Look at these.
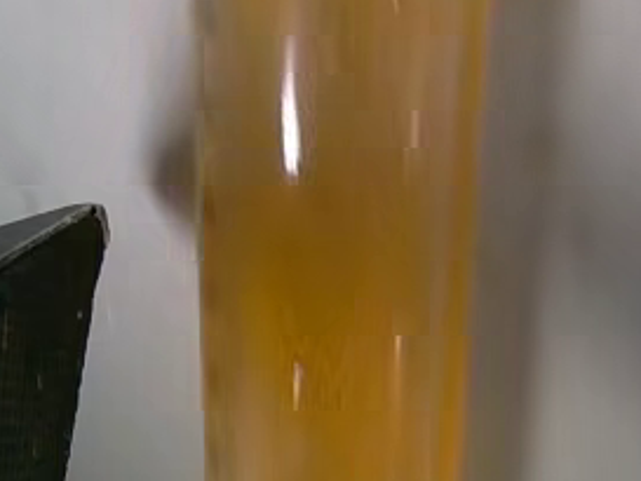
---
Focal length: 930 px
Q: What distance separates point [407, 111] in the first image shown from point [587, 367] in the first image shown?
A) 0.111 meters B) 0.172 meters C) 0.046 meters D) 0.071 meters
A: C) 0.046 meters
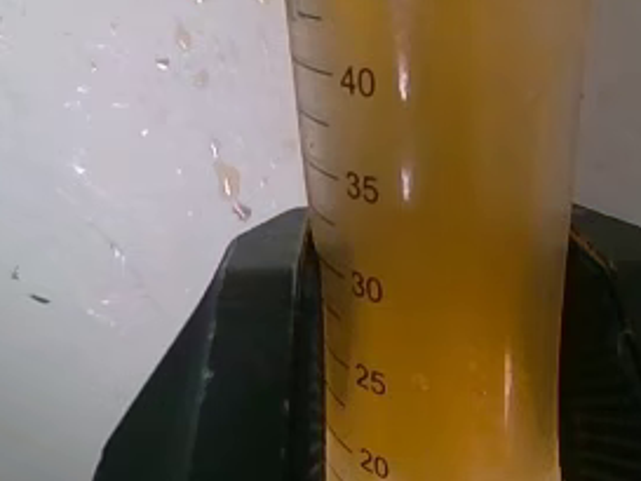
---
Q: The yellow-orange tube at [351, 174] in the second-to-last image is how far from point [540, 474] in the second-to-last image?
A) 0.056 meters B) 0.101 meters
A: A) 0.056 meters
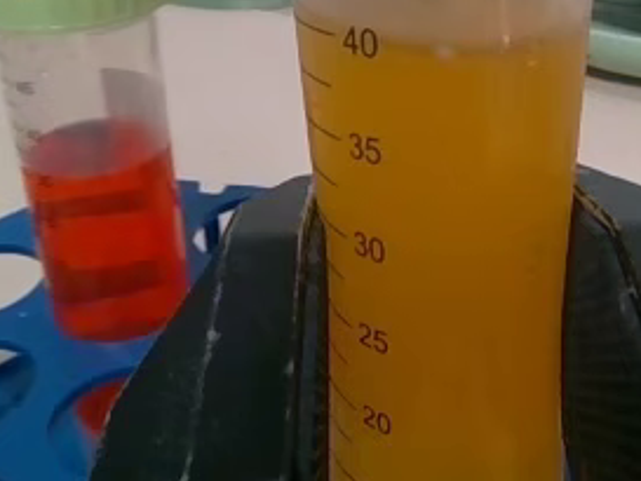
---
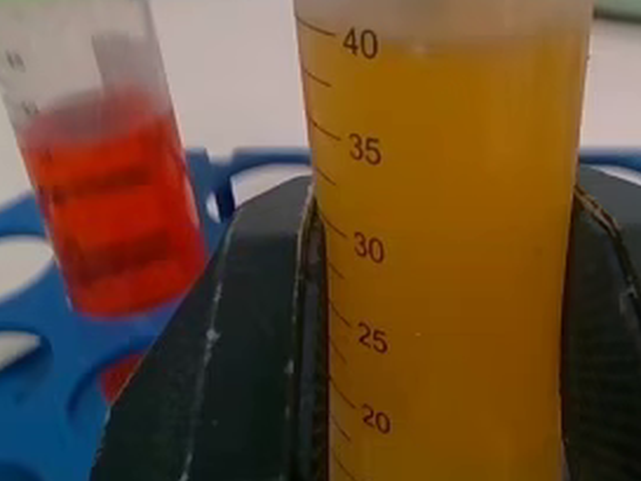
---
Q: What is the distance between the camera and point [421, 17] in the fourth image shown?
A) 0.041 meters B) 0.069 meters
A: B) 0.069 meters
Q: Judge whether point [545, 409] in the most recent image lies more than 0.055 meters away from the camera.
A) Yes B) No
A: A) Yes
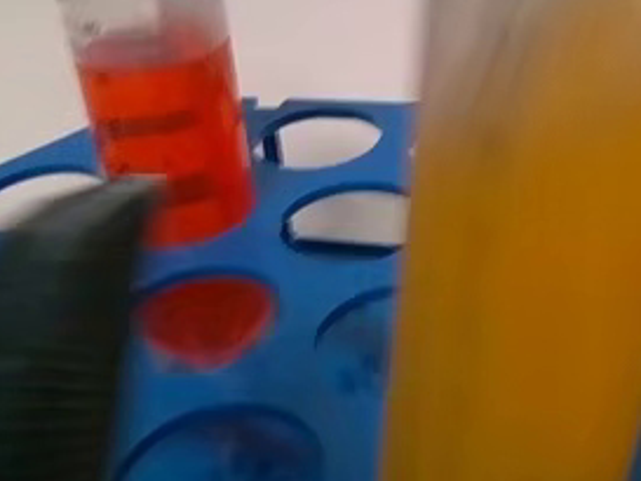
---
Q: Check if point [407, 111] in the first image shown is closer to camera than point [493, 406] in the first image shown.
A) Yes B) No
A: A) Yes
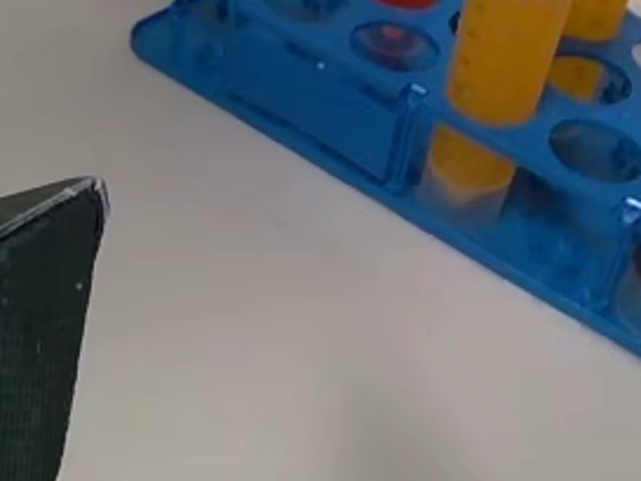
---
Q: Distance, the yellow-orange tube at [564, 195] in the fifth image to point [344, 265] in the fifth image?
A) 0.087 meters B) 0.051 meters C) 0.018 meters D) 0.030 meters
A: A) 0.087 meters
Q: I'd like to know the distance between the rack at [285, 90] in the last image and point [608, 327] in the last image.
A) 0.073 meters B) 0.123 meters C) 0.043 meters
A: B) 0.123 meters
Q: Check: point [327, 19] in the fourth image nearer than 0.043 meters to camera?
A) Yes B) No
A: B) No
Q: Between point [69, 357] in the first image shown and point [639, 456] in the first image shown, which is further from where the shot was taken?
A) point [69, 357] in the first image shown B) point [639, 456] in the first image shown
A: B) point [639, 456] in the first image shown
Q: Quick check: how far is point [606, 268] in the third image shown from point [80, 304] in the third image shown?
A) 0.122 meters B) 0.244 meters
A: A) 0.122 meters
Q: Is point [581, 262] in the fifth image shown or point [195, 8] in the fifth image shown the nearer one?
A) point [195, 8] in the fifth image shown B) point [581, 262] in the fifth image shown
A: B) point [581, 262] in the fifth image shown
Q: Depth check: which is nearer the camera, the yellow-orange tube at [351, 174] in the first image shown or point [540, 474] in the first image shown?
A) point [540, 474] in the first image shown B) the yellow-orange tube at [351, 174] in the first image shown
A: B) the yellow-orange tube at [351, 174] in the first image shown
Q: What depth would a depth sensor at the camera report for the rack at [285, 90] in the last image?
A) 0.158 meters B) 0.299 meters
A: B) 0.299 meters
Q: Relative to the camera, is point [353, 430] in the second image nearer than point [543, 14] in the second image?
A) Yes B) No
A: B) No
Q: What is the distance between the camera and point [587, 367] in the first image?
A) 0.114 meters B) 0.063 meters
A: A) 0.114 meters
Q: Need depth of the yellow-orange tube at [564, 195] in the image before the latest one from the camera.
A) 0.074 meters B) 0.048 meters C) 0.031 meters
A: A) 0.074 meters
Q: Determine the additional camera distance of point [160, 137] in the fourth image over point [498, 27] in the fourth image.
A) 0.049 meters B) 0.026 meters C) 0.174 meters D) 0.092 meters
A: D) 0.092 meters
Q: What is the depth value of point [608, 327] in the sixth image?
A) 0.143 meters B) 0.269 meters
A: B) 0.269 meters
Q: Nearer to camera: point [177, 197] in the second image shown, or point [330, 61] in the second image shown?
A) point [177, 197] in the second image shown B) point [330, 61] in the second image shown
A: B) point [330, 61] in the second image shown
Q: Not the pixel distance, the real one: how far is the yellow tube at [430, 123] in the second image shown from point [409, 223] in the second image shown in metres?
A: 0.009 meters
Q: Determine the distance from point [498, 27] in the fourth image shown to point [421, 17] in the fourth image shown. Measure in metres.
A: 0.006 meters
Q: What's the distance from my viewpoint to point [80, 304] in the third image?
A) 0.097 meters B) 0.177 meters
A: B) 0.177 meters
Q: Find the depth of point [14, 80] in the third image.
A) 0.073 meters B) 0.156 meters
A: B) 0.156 meters
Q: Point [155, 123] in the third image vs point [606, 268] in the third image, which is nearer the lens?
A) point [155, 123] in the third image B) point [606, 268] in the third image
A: B) point [606, 268] in the third image
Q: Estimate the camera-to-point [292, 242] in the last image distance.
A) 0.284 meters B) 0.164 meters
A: A) 0.284 meters
